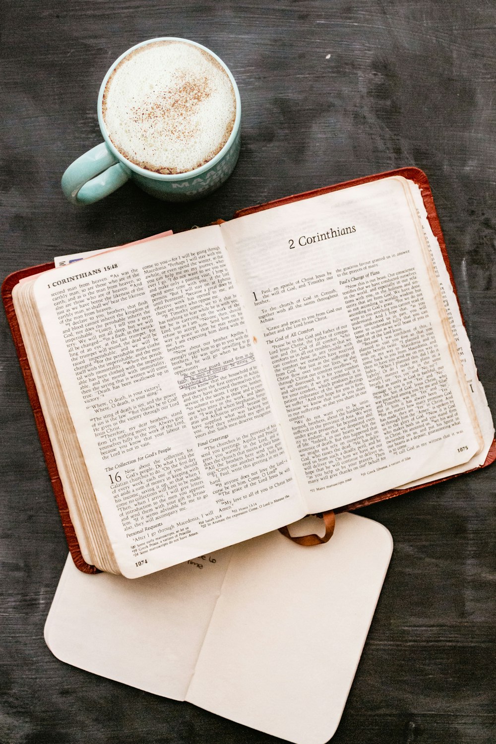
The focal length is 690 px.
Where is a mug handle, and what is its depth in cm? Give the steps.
Pixel: (93, 175)
Endpoints: (64, 193), (119, 161)
Apparent size = √((119 − 64)² + (193 − 161)²) = 64 px
Real size ≈ 3.9 cm
Distance from the camera = focal length × real size ÷ apparent size = 690 × 3.9 ÷ 64 = 42.0 cm
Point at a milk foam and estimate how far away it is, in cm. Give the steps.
Pixel: (169, 106)
Endpoints: (107, 84), (230, 130)
Apparent size = √((230 − 107)² + (130 − 84)²) = 131 px
Real size ≈ 7.8 cm
Distance from the camera = focal length × real size ÷ apparent size = 690 × 7.8 ÷ 131 = 41.1 cm
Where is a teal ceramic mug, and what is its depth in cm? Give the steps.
Pixel: (121, 169)
Endpoints: (62, 185), (239, 130)
Apparent size = √((239 − 62)² + (185 − 130)²) = 185 px
Real size ≈ 11.4 cm
Distance from the camera = focal length × real size ÷ apparent size = 690 × 11.4 ÷ 185 = 42.5 cm
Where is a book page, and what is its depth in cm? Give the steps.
Pixel: (168, 399)
Endpoints: (120, 250), (213, 547)
Apparent size = √((213 − 120)² + (547 − 250)²) = 311 px
Real size ≈ 21.1 cm
Distance from the camera = focal length × real size ÷ apparent size = 690 × 21.1 ÷ 311 = 46.8 cm
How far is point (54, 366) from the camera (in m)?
0.466
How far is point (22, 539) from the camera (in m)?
0.496
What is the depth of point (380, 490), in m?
0.484
